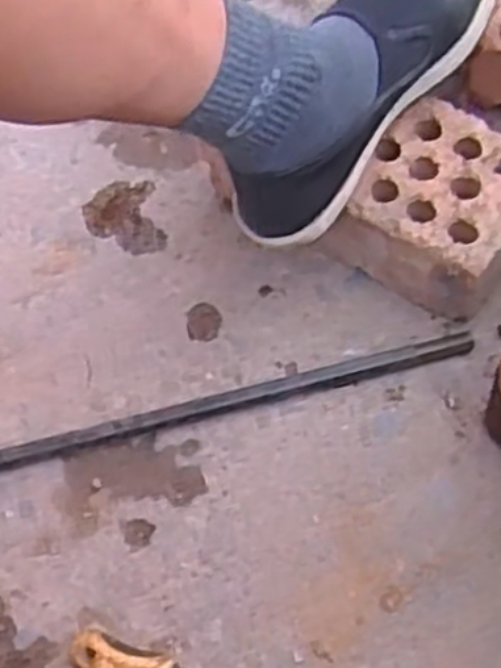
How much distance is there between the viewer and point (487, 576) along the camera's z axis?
24.25 inches

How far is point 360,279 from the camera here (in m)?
0.715

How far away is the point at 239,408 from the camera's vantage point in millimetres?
681

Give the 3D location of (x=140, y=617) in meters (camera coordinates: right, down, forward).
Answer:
(-0.074, 0.190, 0.630)

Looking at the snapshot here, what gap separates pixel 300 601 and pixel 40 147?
430mm

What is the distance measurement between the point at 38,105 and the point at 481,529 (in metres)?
0.398

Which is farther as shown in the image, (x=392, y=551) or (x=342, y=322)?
(x=342, y=322)

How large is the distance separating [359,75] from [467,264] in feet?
0.472

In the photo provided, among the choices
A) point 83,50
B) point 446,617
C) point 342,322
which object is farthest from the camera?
point 342,322

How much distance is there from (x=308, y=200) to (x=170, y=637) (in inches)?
11.92

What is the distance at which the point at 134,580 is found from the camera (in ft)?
2.103

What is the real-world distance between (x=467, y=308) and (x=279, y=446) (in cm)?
17.5

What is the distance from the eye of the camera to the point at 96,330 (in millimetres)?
718

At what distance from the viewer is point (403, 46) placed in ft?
1.995

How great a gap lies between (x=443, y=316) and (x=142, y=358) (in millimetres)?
228

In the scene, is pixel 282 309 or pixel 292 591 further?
pixel 282 309

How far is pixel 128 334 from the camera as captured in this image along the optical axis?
71.6 centimetres

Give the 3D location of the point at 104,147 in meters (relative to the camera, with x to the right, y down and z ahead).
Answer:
(-0.121, -0.155, 0.792)

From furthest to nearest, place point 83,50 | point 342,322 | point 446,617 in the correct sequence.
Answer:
point 342,322, point 446,617, point 83,50

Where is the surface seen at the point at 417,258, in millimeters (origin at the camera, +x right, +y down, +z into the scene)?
(116, -52, 643)

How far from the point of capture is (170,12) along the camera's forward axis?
0.469 m

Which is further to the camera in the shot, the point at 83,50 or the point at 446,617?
the point at 446,617

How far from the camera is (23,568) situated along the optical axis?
25.76 inches
